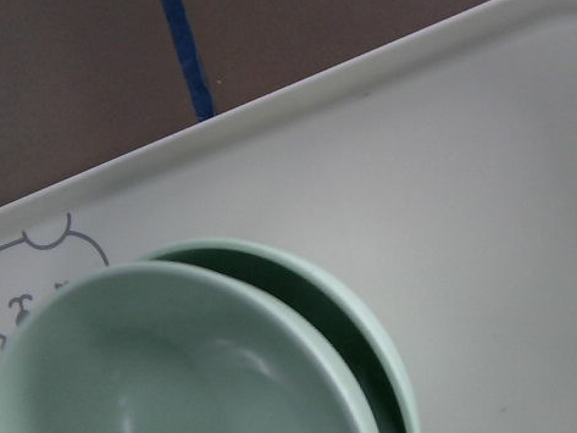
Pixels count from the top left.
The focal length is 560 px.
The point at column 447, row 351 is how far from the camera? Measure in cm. 21.4 centimeters.
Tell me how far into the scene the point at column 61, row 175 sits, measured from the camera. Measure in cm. 28.3 centimeters.
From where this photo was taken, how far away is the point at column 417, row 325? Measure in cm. 21.8 centimeters.
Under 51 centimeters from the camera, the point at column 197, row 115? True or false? True.
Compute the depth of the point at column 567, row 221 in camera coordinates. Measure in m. 0.199 meters.
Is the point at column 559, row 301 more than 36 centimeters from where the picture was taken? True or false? False.
